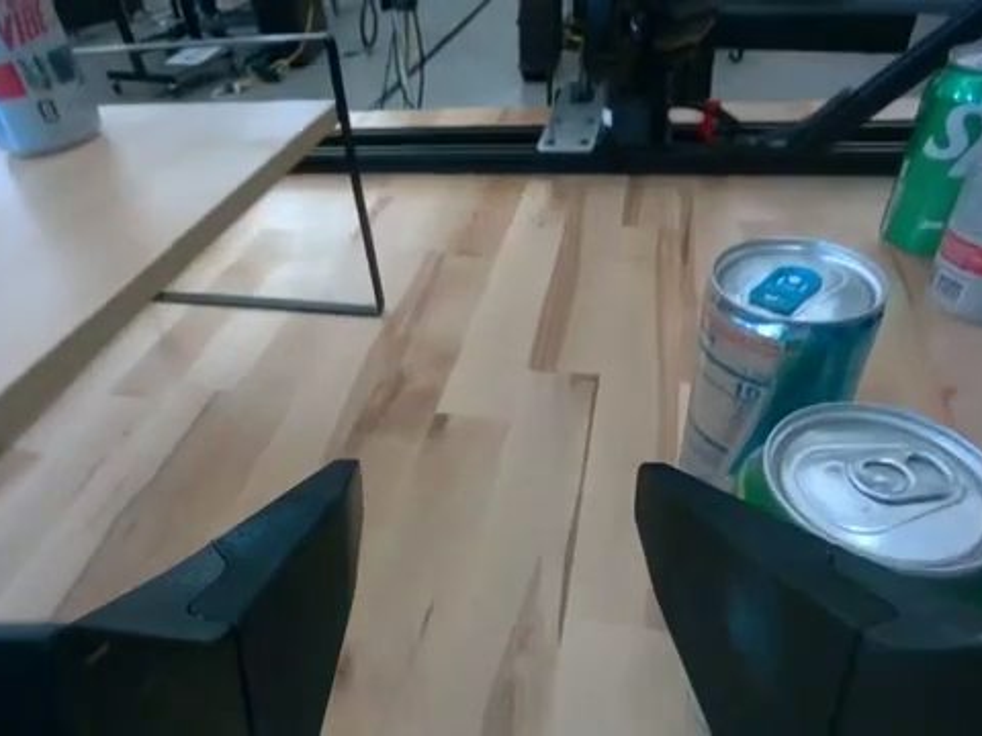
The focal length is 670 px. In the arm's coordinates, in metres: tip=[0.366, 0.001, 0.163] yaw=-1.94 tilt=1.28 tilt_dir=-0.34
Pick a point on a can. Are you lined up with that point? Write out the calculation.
Can: at (5, 41)
Where the gripper would land, going straight down: below the image
Offset right in the image ~ -0.221 m
Offset up in the image ~ 0.277 m
Image right, in the arm's axes = (cos(yaw), sin(yaw)) = (cos(-1.94), sin(-1.94)) = (-0.361, -0.933)
Image up, in the arm's axes = (-sin(yaw), cos(yaw)) = (0.933, -0.361)
Move = offset right * image right + offset up * image up = -0.221 * (-0.361, -0.933) + 0.277 * (0.933, -0.361) = (0.338, 0.106) m
New position = tip + move = (0.366, 0.001) + (0.338, 0.106) = (0.704, 0.107) m
Distance to move = sqrt(0.338**2 + 0.106**2) = 0.354 m
Lined up (within 0.02 m)? 0.354 >= 0.02, so no
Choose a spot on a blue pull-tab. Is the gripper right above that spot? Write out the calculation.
Blue pull-tab: at (790, 285)
Where the gripper would land, going straight down: below the image
Offset right in the image ~ 0.098 m
Offset up in the image ~ 0.108 m
Image right, in the arm's axes = (cos(yaw), sin(yaw)) = (cos(-1.94), sin(-1.94)) = (-0.361, -0.933)
Image up, in the arm's axes = (-sin(yaw), cos(yaw)) = (0.933, -0.361)
Move = offset right * image right + offset up * image up = 0.098 * (-0.361, -0.933) + 0.108 * (0.933, -0.361) = (0.065, -0.130) m
New position = tip + move = (0.366, 0.001) + (0.065, -0.130) = (0.431, -0.129) m
Distance to move = sqrt(0.065**2 + (-0.130)**2) = 0.145 m
Lined up (within 0.02 m)? 0.145 >= 0.02, so no
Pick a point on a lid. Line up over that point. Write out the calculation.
Lid: at (880, 479)
Where the gripper would land, going straight down: below the image
Offset right in the image ~ 0.093 m
Offset up in the image ~ 0.036 m
Image right, in the arm's axes = (cos(yaw), sin(yaw)) = (cos(-1.94), sin(-1.94)) = (-0.361, -0.933)
Image up, in the arm's axes = (-sin(yaw), cos(yaw)) = (0.933, -0.361)
Move = offset right * image right + offset up * image up = 0.093 * (-0.361, -0.933) + 0.036 * (0.933, -0.361) = (0.000, -0.100) m
New position = tip + move = (0.366, 0.001) + (0.000, -0.100) = (0.366, -0.099) m
Distance to move = sqrt(0.000**2 + (-0.100)**2) = 0.100 m
Lined up before moving (within 0.02 m)? 0.100 >= 0.02, so no
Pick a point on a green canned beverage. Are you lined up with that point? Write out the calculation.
Green canned beverage: at (962, 88)
Where the gripper would land, going straight down: below the image
Offset right in the image ~ 0.283 m
Offset up in the image ~ 0.317 m
Image right, in the arm's axes = (cos(yaw), sin(yaw)) = (cos(-1.94), sin(-1.94)) = (-0.361, -0.933)
Image up, in the arm's axes = (-sin(yaw), cos(yaw)) = (0.933, -0.361)
Move = offset right * image right + offset up * image up = 0.283 * (-0.361, -0.933) + 0.317 * (0.933, -0.361) = (0.194, -0.378) m
New position = tip + move = (0.366, 0.001) + (0.194, -0.378) = (0.560, -0.377) m
Distance to move = sqrt(0.194**2 + (-0.378)**2) = 0.425 m
Lined up (within 0.02 m)? 0.425 >= 0.02, so no
